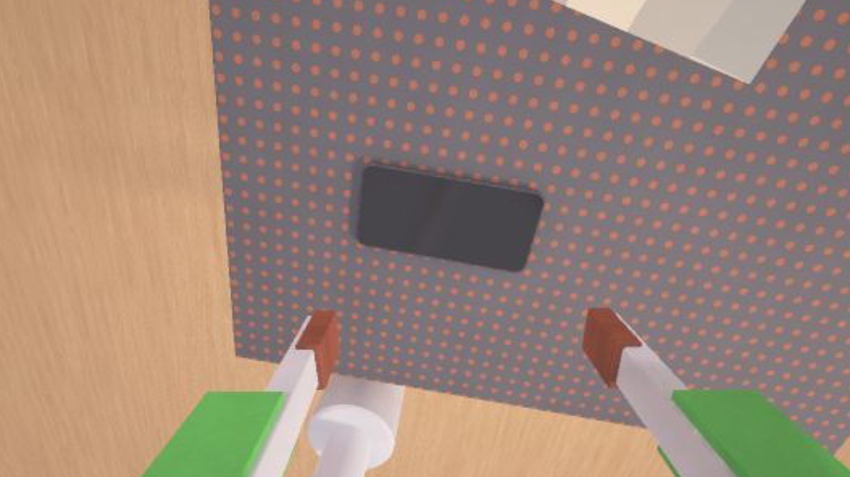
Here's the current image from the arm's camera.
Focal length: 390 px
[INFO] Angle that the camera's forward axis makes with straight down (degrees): 20
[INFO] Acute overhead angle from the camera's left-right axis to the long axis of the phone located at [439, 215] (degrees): 9
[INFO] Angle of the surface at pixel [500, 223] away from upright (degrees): 90
